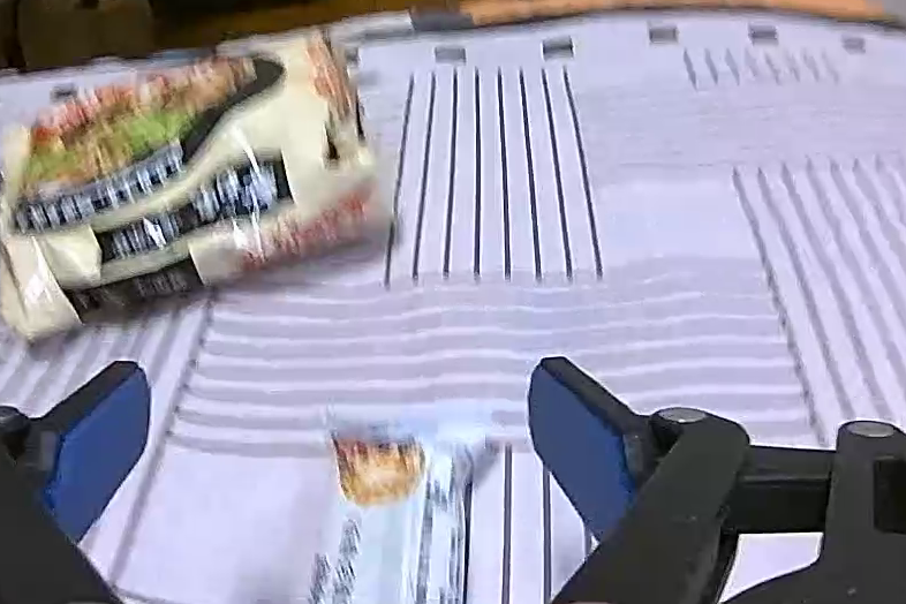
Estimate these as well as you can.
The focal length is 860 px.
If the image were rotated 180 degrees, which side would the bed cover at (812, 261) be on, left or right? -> left
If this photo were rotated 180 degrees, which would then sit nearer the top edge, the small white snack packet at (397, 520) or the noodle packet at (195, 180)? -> the small white snack packet
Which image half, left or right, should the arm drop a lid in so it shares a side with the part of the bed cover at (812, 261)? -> right
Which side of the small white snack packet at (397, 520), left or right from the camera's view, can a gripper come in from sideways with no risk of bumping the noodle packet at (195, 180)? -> right
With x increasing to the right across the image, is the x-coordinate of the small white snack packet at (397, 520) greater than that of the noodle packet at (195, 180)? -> yes
